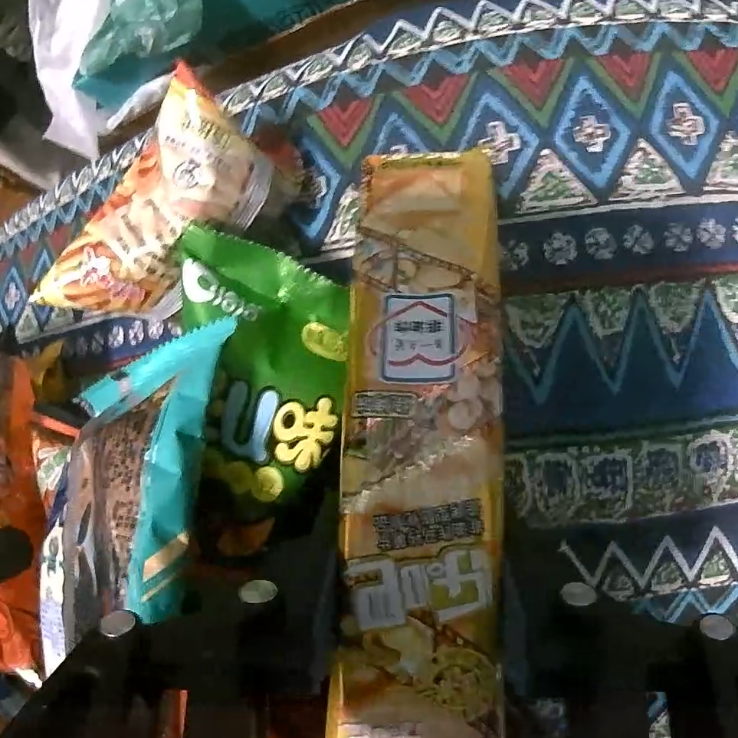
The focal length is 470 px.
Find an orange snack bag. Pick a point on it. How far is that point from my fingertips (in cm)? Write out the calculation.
Where the fingertips would meet: at (419, 517), depth ~ 12.9 cm
Orange snack bag: at (415, 701), depth ~ 8.1 cm
Ahead = object depth - fingertip depth = 8.1 - 12.9 = -4.8 cm
Right of the fingertips ~ -0.1 cm
Down from the fingertips ~ 2.8 cm
Distance = sqrt(ahead**2 + right**2 + down**2) = sqrt((-4.8)**2 + (-0.1)**2 + 2.8**2) = 5.6 cm
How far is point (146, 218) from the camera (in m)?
0.11
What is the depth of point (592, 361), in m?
0.15
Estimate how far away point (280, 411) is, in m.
0.12
